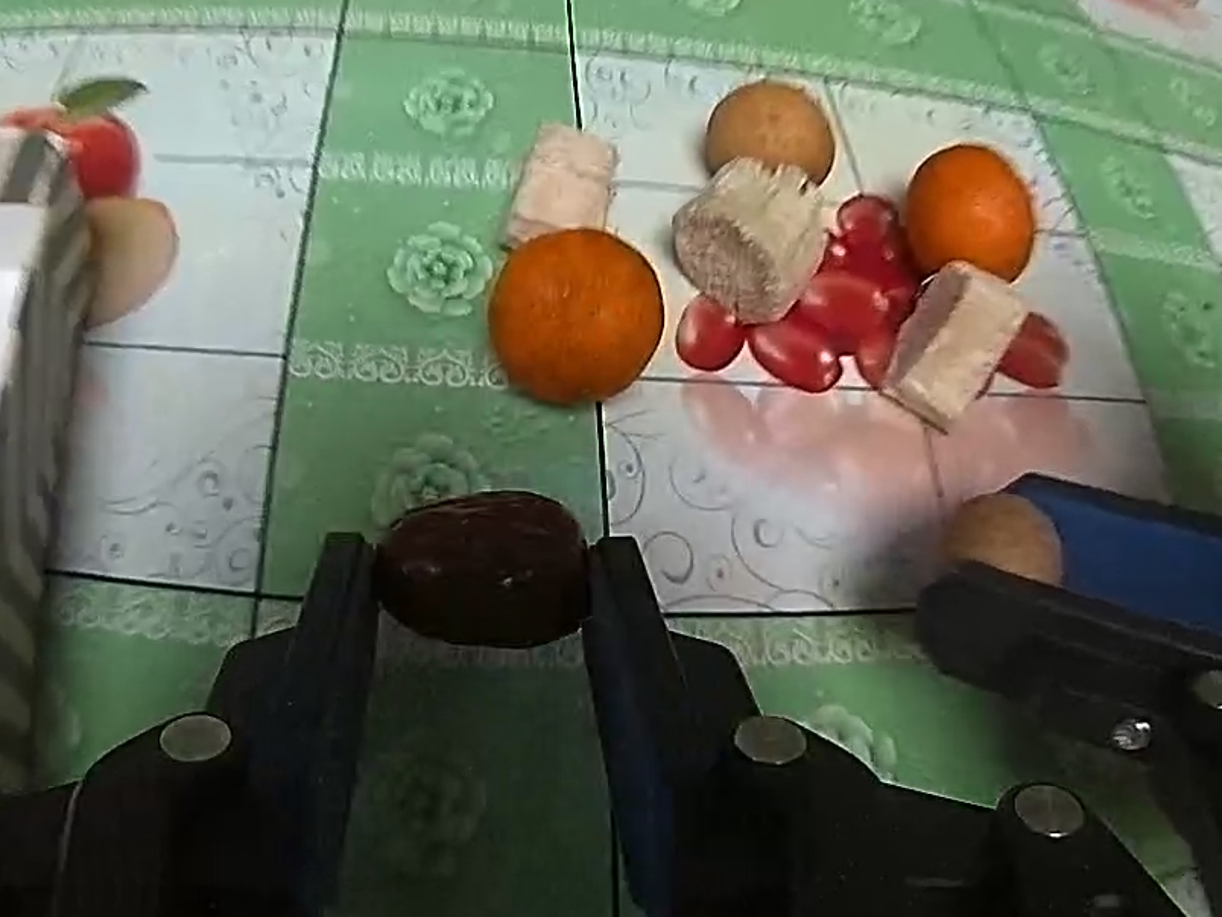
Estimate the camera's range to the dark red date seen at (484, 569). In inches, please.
I'd estimate 4 inches.
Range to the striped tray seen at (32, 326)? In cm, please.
It's about 14 centimeters away.
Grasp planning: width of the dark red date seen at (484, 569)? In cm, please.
Approximately 3 centimeters.
